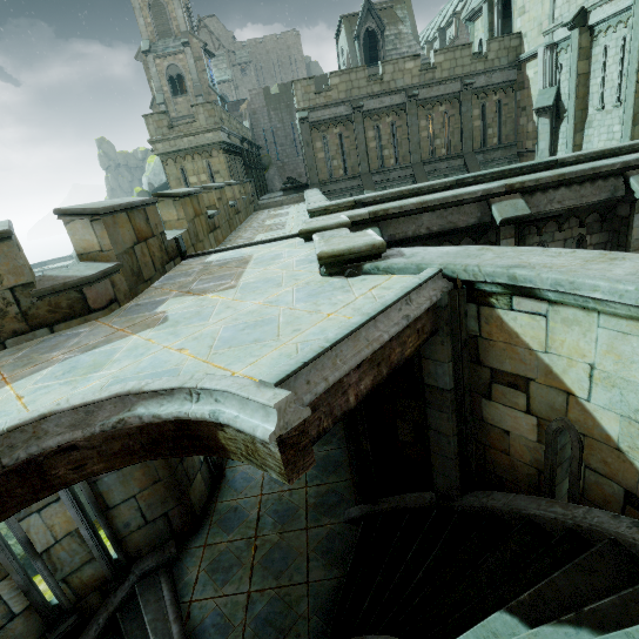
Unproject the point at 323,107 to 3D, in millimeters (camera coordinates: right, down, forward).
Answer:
(231, -12346, 21644)

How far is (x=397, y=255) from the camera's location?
16.5 ft

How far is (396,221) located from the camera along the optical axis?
9.07 metres

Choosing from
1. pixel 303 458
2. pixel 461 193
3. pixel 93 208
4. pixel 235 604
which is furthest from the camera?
pixel 461 193

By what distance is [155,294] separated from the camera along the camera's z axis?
20.1ft

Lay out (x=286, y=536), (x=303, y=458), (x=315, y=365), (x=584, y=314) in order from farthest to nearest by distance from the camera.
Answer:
(x=286, y=536)
(x=584, y=314)
(x=315, y=365)
(x=303, y=458)

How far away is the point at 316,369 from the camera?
293cm

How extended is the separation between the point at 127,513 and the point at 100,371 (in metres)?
3.94

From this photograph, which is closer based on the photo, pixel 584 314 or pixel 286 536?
pixel 584 314

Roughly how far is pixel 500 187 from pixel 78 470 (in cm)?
944

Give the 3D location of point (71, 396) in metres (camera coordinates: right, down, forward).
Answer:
(-2.16, 0.66, 3.24)

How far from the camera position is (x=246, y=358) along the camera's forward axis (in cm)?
329

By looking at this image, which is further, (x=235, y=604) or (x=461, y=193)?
(x=461, y=193)

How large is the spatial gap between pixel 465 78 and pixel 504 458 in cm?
2343

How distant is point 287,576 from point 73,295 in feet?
17.6

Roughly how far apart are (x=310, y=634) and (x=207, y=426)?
13.9 ft

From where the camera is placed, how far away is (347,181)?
23.5 meters

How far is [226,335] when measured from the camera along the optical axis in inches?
153

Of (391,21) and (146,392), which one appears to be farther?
(391,21)

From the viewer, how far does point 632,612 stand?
106 inches

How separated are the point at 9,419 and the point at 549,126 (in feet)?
81.0

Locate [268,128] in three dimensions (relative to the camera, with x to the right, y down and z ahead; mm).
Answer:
(-5647, -21089, 41019)

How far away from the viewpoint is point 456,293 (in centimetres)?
415
